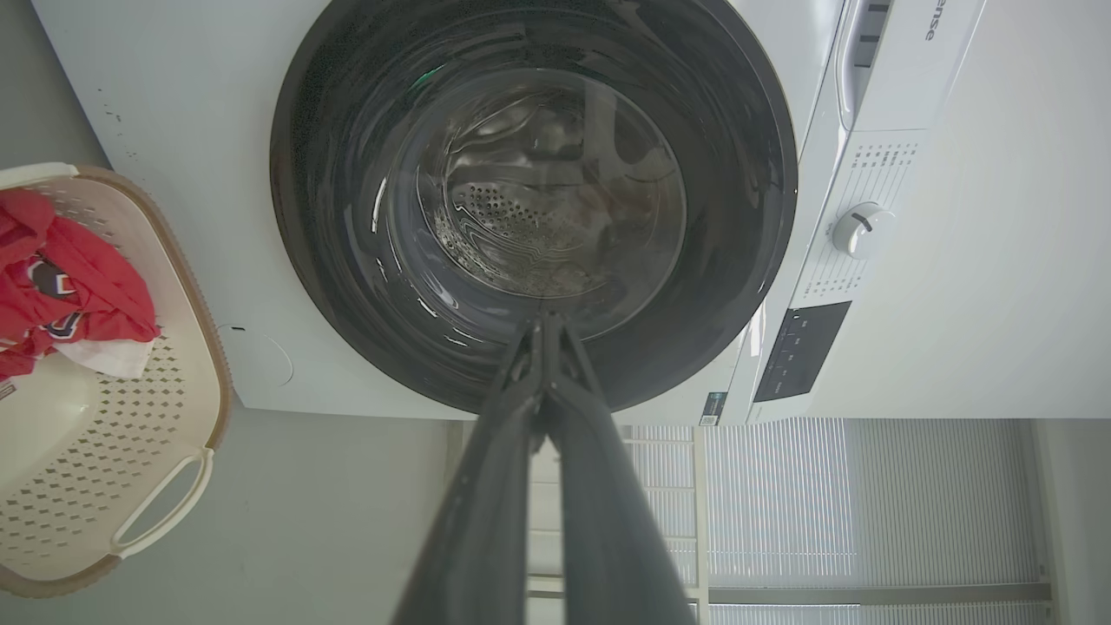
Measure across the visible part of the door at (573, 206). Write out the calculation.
True span: about 49.5 cm
Edge pixels: (273, 206), (795, 206)
Span in pixels = 795 - 273 = 522 px
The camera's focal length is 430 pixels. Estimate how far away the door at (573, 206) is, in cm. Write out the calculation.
Depth = focal length * true span / span in pixels = 430 * 49.5 / 522 = 40.8 cm
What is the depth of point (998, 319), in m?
0.540
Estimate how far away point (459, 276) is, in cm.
54.2
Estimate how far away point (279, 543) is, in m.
0.751
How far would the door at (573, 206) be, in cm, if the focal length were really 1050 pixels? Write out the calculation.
Depth = focal length * true span / span in pixels = 1050 * 49.5 / 522 = 99.6 cm
